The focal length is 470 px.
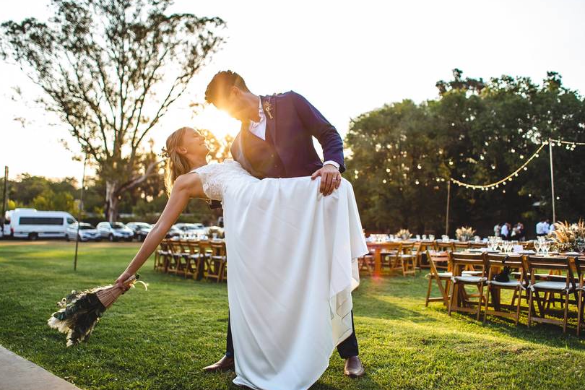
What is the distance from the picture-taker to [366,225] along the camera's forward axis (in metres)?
34.6

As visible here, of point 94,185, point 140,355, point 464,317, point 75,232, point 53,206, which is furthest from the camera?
point 94,185

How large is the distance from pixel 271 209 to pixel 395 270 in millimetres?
11236

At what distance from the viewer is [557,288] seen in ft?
17.7

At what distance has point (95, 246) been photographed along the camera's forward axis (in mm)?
25803

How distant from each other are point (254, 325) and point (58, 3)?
26771mm

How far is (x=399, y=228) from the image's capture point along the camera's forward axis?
3190 centimetres

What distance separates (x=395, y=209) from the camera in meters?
30.4

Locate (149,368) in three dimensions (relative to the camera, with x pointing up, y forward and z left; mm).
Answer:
(-1233, 3312, 1017)

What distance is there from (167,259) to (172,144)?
10.4m

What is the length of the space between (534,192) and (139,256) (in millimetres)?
26669

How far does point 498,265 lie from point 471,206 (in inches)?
1049

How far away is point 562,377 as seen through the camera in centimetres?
301

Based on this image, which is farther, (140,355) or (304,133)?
(140,355)

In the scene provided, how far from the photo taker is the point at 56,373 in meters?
3.15

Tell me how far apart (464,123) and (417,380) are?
28879mm

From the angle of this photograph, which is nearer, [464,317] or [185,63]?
[464,317]

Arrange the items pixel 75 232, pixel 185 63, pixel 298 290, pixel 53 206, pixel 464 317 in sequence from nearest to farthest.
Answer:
pixel 298 290
pixel 464 317
pixel 185 63
pixel 75 232
pixel 53 206

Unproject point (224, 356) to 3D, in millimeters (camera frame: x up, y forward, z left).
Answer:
(-1143, 3299, 478)

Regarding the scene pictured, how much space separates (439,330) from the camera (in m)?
4.82

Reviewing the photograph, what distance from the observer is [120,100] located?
86.3 ft

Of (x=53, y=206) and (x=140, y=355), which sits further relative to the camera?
(x=53, y=206)

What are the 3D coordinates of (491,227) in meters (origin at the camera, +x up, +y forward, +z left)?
(-2.15, 31.00, -13.29)
